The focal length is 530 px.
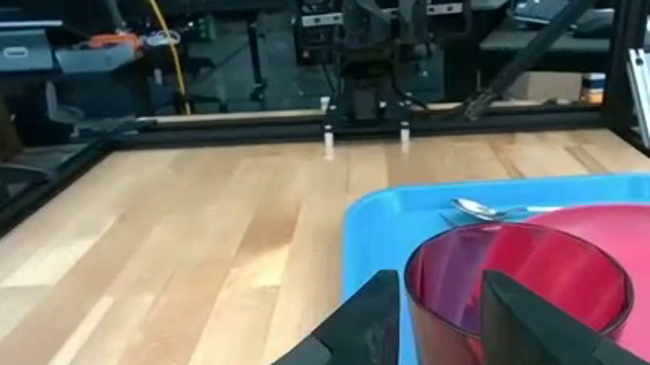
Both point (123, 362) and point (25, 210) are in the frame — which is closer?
point (123, 362)

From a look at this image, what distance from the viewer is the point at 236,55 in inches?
145.68

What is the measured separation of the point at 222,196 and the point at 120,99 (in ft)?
7.444

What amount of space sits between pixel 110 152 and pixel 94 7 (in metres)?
2.549

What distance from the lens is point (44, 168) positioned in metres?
0.679

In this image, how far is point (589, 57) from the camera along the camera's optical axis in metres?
0.964

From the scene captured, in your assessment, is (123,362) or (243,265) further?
(243,265)

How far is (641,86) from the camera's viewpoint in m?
0.691

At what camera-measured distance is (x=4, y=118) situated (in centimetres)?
333.0

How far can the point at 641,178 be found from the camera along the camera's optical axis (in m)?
0.505

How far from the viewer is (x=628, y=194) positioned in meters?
0.507

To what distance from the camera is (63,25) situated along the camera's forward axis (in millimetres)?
2216

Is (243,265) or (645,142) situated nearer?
(243,265)

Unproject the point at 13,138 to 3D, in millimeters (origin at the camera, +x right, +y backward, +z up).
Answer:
(-1853, -3395, 262)

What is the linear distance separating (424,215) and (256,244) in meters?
0.165

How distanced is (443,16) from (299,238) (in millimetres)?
286

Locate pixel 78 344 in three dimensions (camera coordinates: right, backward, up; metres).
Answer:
(-0.170, -0.381, -0.114)

